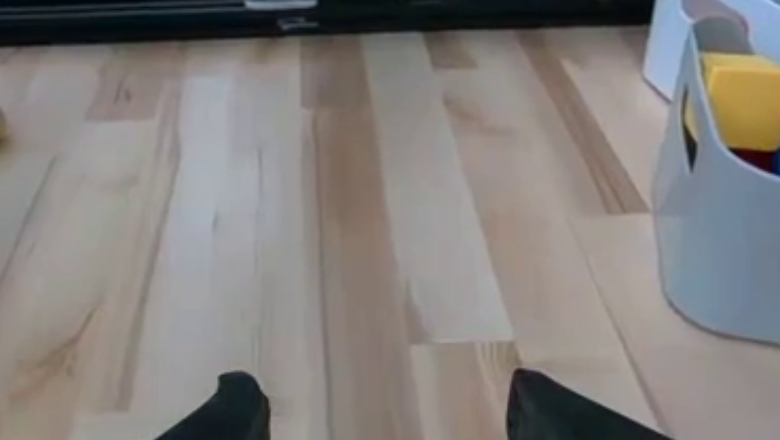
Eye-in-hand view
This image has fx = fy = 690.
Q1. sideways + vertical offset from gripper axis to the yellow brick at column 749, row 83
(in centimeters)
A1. right: 16.0 cm, up: 4.0 cm

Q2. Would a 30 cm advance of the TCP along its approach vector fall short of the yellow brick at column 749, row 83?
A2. no

